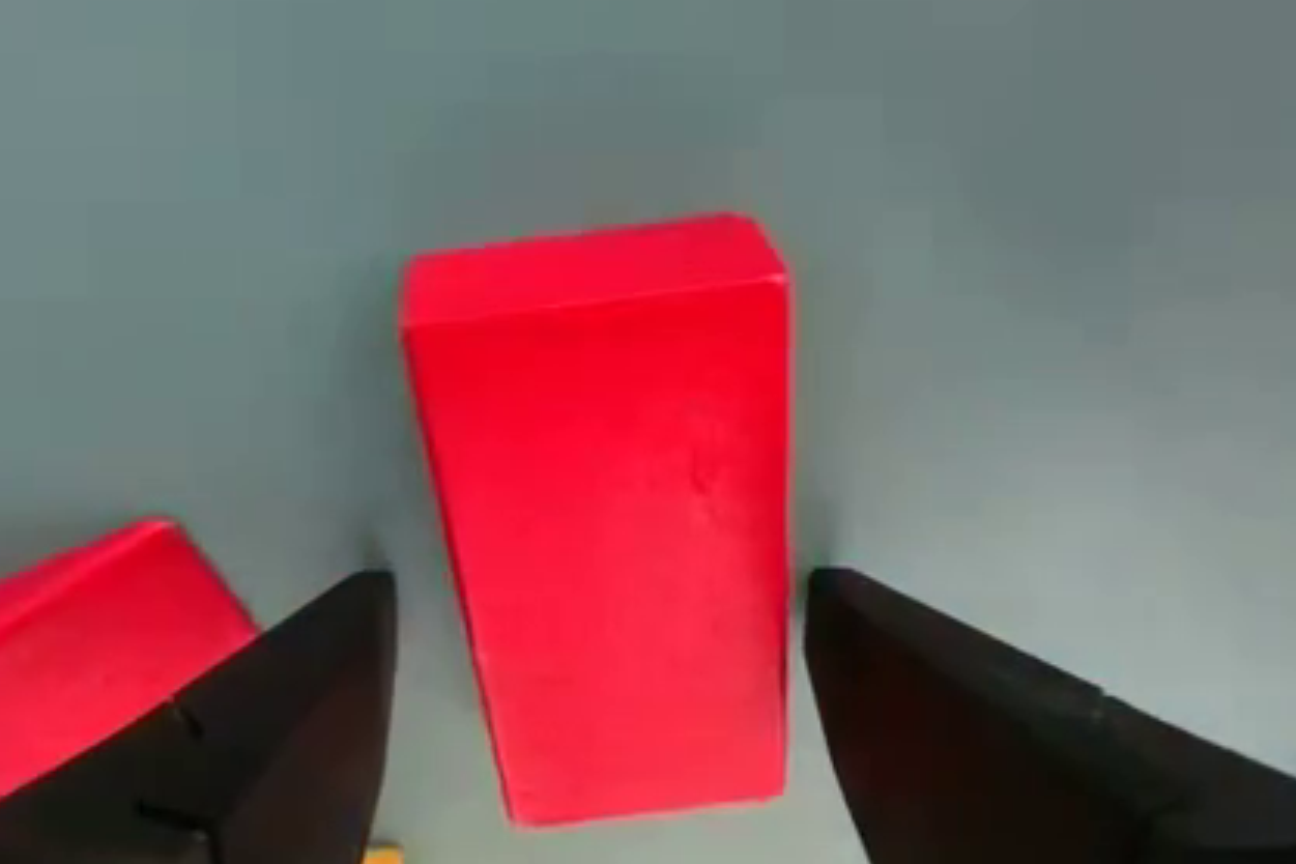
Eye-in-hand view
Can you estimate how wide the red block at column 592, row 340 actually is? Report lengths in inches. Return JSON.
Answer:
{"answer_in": 1.2}
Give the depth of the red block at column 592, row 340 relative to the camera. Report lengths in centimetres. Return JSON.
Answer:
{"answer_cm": 8.3}
